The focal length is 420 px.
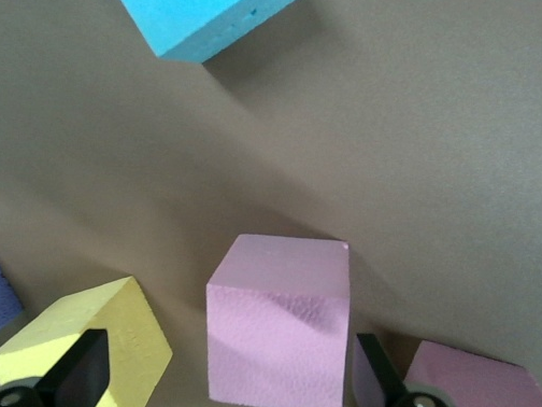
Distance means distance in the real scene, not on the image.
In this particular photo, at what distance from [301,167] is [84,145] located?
0.123 meters

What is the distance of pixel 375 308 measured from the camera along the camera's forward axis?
0.235m

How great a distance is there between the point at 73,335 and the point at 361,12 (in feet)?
0.665

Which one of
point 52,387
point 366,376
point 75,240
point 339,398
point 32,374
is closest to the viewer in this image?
point 52,387

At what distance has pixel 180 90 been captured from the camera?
215mm

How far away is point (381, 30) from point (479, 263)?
0.419ft

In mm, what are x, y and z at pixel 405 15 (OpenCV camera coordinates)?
(62, -86, 190)

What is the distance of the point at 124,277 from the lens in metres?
0.253

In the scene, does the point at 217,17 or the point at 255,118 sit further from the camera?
the point at 255,118

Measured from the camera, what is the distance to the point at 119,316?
226 millimetres

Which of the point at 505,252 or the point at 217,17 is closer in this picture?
the point at 217,17

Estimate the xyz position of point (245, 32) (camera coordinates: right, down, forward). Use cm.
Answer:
(-1.2, -8.3, 20.0)

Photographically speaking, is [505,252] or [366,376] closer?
[366,376]

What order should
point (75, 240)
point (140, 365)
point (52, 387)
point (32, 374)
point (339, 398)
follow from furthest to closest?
point (75, 240) → point (140, 365) → point (32, 374) → point (339, 398) → point (52, 387)

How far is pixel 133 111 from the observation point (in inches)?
8.71

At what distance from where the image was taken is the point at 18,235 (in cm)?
25.5

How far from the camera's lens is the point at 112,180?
235 millimetres

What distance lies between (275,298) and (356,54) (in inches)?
4.70

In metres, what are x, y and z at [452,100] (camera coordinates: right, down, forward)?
(0.086, -0.049, 0.198)

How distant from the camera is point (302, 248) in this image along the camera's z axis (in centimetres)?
21.4

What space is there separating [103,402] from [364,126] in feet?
0.613

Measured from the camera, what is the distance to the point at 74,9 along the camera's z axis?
210 millimetres

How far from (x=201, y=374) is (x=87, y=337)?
143 mm
